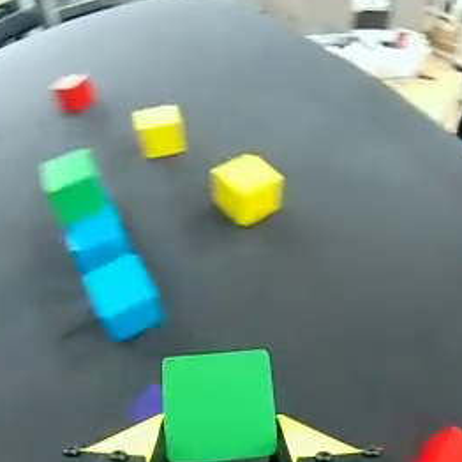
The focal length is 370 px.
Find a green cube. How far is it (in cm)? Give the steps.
Pixel: (219, 406)
Opposite edges: (163, 412), (273, 403)
Span in pixels = √((273 − 163)² + (412 − 403)²) = 110 px
True span ≈ 3.1 cm
Depth = focal length × true span ÷ span in pixels = 370 × 3.1 ÷ 110 = 10.4 cm
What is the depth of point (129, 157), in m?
0.294
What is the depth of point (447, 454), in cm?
13.5
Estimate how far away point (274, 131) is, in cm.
30.6
